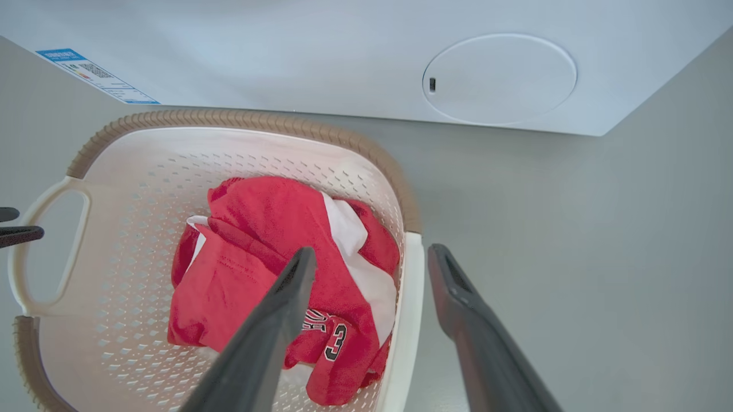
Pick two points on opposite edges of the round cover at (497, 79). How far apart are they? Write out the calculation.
Actual size ≈ 9.9 cm
Edge pixels: (424, 79), (576, 79)
Size in pixels = 576 − 424 = 152 px
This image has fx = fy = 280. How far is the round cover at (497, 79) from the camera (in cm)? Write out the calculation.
Depth = focal length × actual size ÷ size in pixels = 280 × 9.9 ÷ 152 = 18.2 cm
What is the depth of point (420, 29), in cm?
16.1
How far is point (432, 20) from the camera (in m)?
0.153
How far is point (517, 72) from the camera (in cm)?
18.2
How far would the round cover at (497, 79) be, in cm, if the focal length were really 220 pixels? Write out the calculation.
Depth = focal length × actual size ÷ size in pixels = 220 × 9.9 ÷ 152 = 14.3 cm
